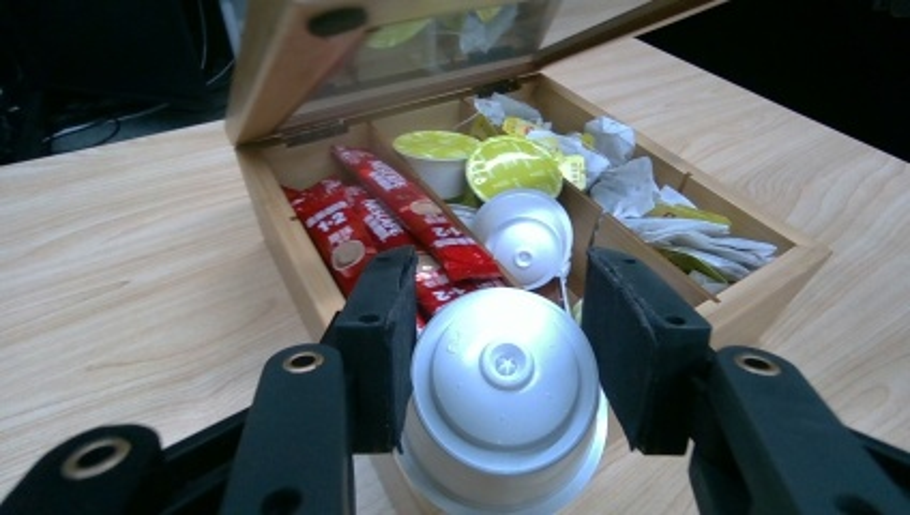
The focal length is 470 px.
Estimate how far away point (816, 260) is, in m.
0.224
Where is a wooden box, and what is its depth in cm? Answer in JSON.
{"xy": [368, 97], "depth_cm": 27.9}
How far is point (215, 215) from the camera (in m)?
0.336
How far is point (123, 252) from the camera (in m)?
0.305
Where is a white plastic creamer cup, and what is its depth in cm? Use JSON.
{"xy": [522, 224], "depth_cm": 21.9}
